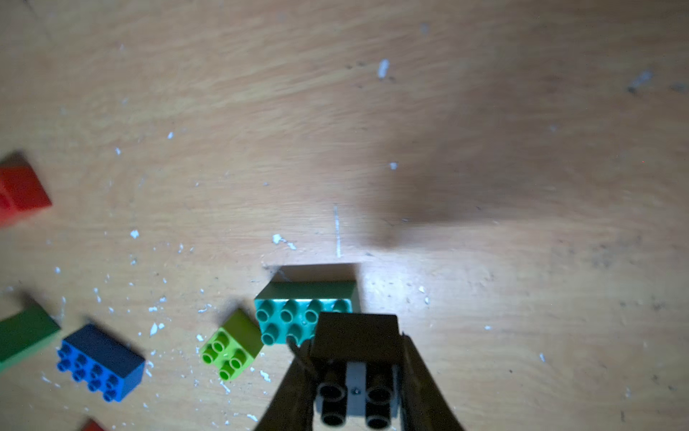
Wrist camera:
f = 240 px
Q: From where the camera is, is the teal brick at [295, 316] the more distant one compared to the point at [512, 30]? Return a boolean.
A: True
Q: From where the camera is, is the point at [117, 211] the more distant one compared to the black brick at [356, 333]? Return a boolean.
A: True
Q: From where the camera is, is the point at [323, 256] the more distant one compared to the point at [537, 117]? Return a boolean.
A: True
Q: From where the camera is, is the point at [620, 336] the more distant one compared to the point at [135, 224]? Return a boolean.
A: False
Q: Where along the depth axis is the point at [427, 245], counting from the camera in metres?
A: 0.138 m
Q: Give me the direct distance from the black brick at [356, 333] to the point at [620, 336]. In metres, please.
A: 0.153 m
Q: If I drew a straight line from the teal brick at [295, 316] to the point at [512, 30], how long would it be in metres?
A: 0.173 m
